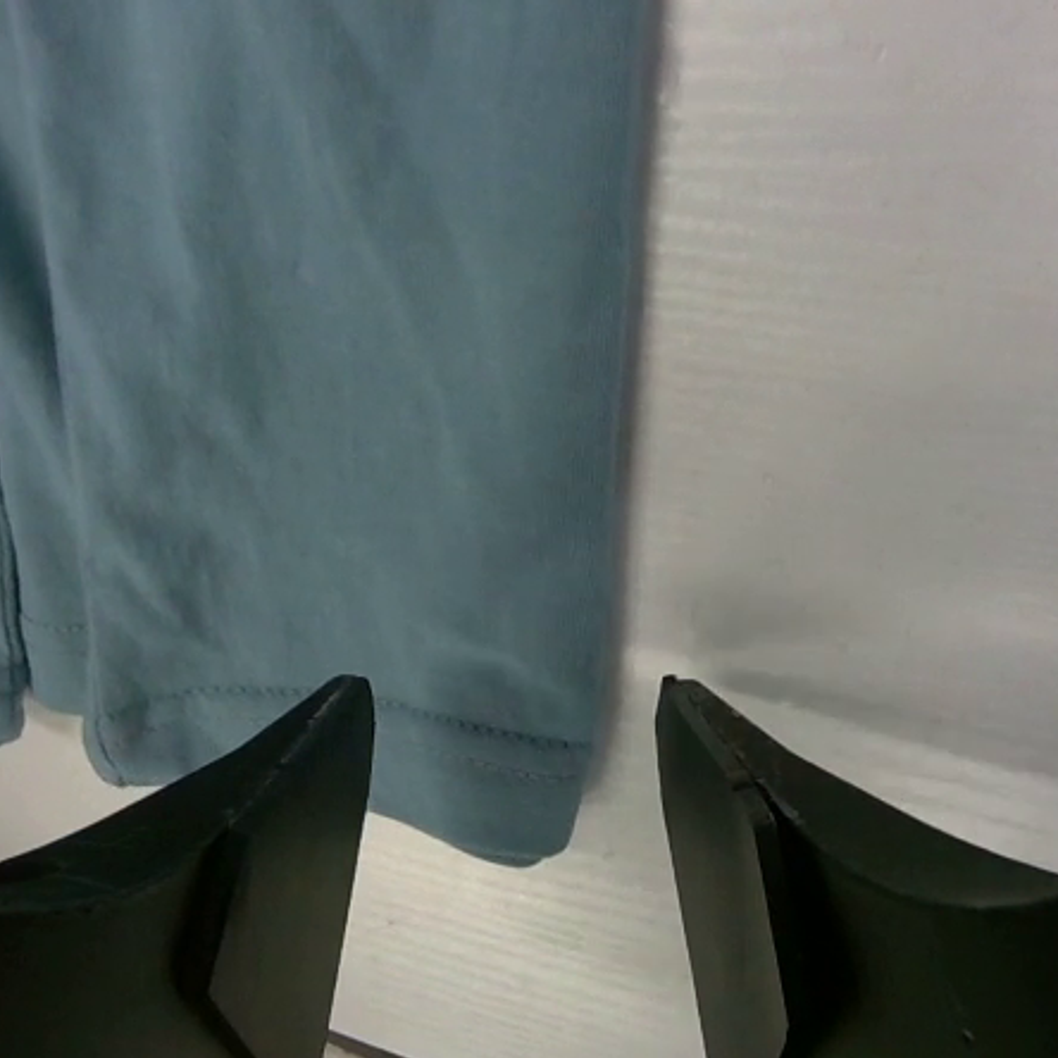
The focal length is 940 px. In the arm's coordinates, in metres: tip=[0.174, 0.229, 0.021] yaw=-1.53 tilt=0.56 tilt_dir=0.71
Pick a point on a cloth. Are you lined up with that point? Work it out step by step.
Cloth: at (194, 346)
Where the gripper would land: (547, 651)
Gap right in the image ≈ -0.068 m
Gap up in the image ≈ 0.049 m
Image right, in the arm's axes = (cos(yaw), sin(yaw)) = (cos(-1.53), sin(-1.53)) = (0.041, -0.999)
Image up, in the arm's axes = (-sin(yaw), cos(yaw)) = (0.999, 0.041)
Move = gap right * image right + gap up * image up = -0.068 * (0.041, -0.999) + 0.049 * (0.999, 0.041) = (0.046, 0.070) m
Target = tip + move = (0.174, 0.229) + (0.046, 0.070) = (0.220, 0.299) m
Distance to move = sqrt(0.046^2 + 0.070^2) = 0.084 m
Lined up (within 0.02 m)? 0.084 >= 0.02, so no
